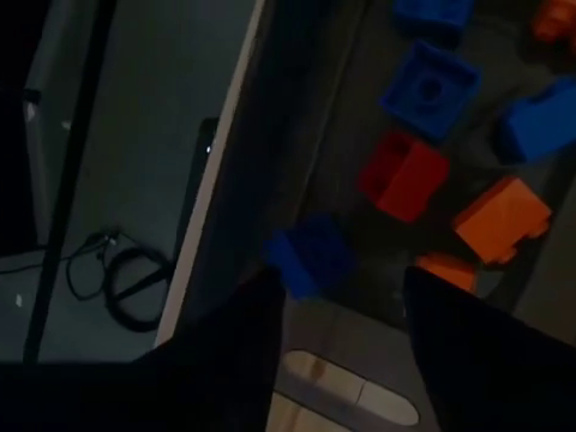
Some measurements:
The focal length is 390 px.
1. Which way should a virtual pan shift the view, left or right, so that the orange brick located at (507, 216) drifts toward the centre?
right
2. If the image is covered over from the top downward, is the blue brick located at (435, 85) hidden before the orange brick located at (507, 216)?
yes
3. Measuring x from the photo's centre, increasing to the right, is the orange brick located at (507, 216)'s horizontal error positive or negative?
positive
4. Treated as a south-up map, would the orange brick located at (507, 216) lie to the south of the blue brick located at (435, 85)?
no
